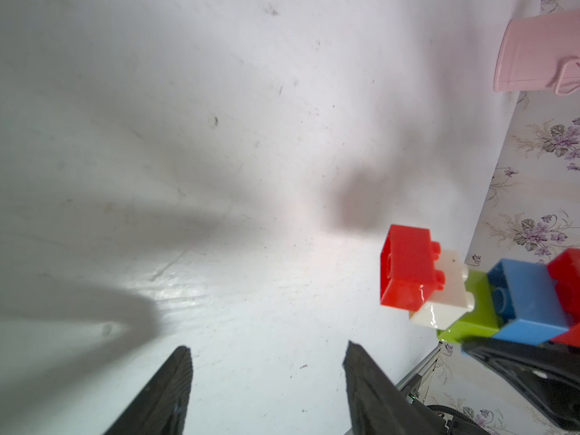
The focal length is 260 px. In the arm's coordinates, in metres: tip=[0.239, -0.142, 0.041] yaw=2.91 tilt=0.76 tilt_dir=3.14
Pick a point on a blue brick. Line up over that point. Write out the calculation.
Blue brick: pixel (530, 313)
Where the gripper would land: (219, 309)
Gap right in the picture ≈ 0.114 m
Gap up in the picture ≈ -0.007 m
Picture right, in the arm's axes = (cos(yaw), sin(yaw)) = (cos(2.91), sin(2.91)) = (-0.973, 0.230)
Picture up, in the arm's axes = (-sin(yaw), cos(yaw)) = (-0.230, -0.973)
Move = gap right × picture right + gap up × picture up = 0.114 × (-0.973, 0.230) + (-0.007) × (-0.230, -0.973) = (-0.109, 0.033) m
Target = tip + move = (0.239, -0.142) + (-0.109, 0.033) = (0.130, -0.109) m
Distance to move = √((-0.109)² + 0.033²) = 0.114 m
Lined up before moving (within 0.02 m)? 0.114 ≥ 0.02, so no
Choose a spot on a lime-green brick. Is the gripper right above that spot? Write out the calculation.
Lime-green brick: pixel (478, 322)
Where the gripper would land: (219, 309)
Gap right in the picture ≈ 0.108 m
Gap up in the picture ≈ -0.020 m
Picture right, in the arm's axes = (cos(yaw), sin(yaw)) = (cos(2.91), sin(2.91)) = (-0.973, 0.230)
Picture up, in the arm's axes = (-sin(yaw), cos(yaw)) = (-0.230, -0.973)
Move = gap right × picture right + gap up × picture up = 0.108 × (-0.973, 0.230) + (-0.020) × (-0.230, -0.973) = (-0.100, 0.044) m
Target = tip + move = (0.239, -0.142) + (-0.100, 0.044) = (0.139, -0.098) m
Distance to move = √((-0.100)² + 0.044²) = 0.109 m
Lined up (within 0.02 m)? 0.109 ≥ 0.02, so no
